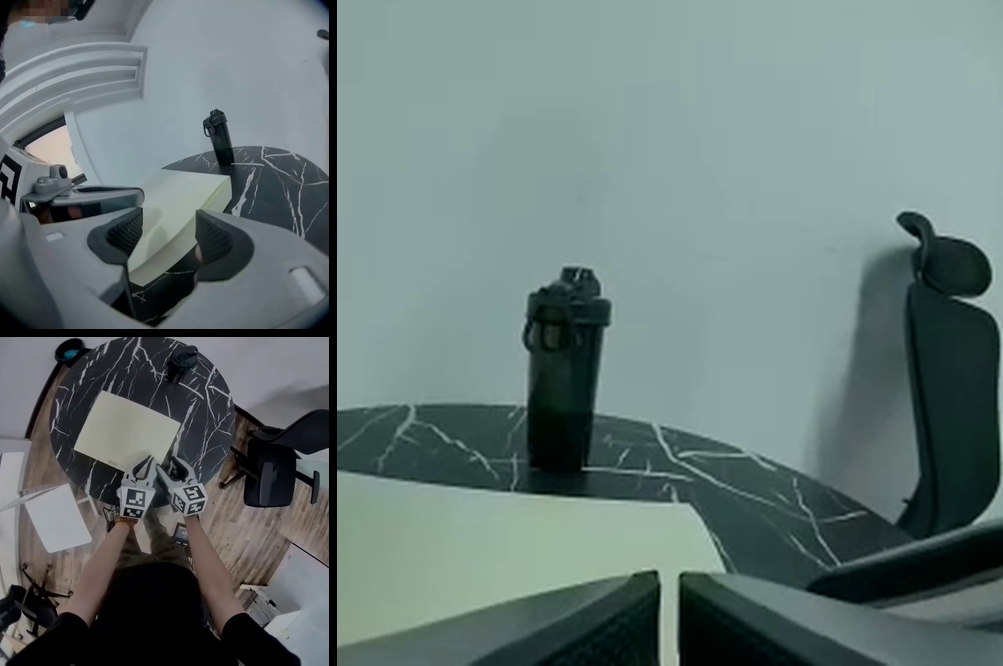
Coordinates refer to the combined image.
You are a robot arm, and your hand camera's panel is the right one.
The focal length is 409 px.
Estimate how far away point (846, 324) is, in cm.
94.2
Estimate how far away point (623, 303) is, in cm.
79.3
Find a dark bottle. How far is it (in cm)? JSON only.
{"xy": [560, 371], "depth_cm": 38.2}
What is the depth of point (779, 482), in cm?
47.3
